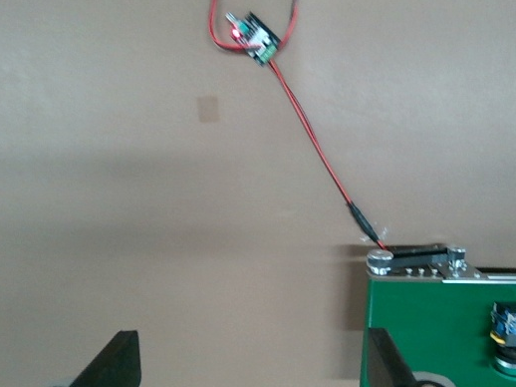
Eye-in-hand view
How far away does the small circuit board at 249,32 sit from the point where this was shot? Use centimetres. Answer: 42.5
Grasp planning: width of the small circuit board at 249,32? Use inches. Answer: 1.4
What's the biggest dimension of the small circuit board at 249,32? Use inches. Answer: 2.6
